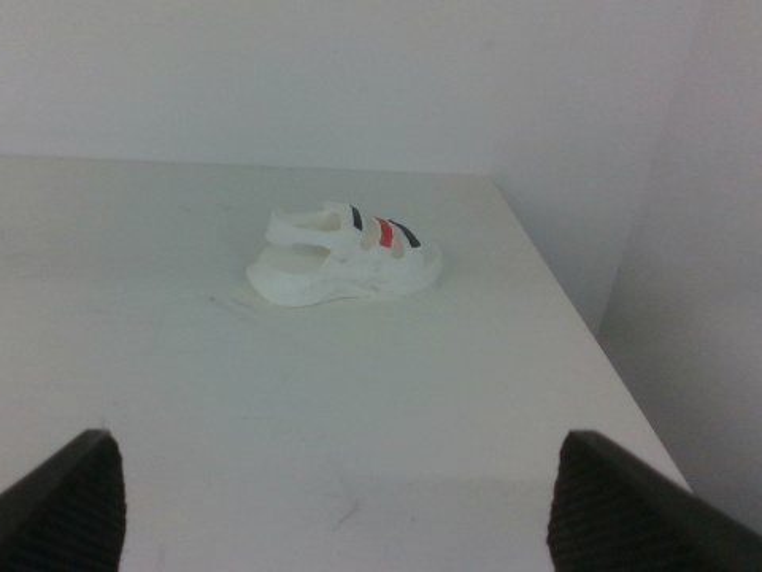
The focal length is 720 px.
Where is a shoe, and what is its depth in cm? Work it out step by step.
Position in the image: (343, 259)
Endpoints: (256, 260), (420, 244)
Size in the image = √((420 − 256)² + (260 − 244)²) = 165 px
True size ≈ 10.6 cm
Distance from the camera = focal length × true size ÷ size in the image = 720 × 10.6 ÷ 165 = 46.3 cm
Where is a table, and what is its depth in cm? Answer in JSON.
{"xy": [35, 286], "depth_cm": 45.4}
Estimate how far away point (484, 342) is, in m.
0.431
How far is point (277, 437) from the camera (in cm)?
34.9
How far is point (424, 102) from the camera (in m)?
0.631
